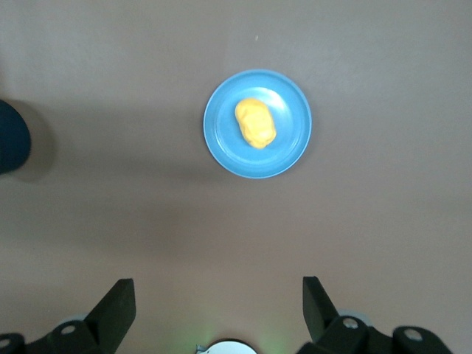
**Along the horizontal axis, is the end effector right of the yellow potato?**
No

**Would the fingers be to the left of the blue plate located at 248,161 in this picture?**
Yes

